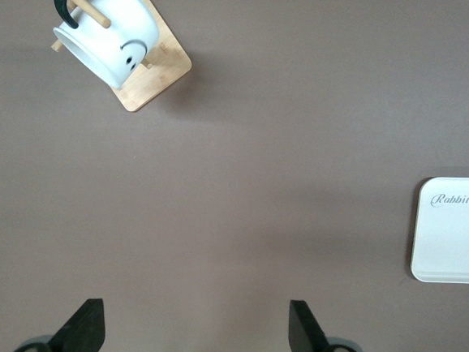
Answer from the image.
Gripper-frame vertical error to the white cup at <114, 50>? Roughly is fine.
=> 21 centimeters up
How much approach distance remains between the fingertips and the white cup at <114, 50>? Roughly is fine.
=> 20 centimeters
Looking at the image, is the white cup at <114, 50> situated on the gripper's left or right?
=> Left
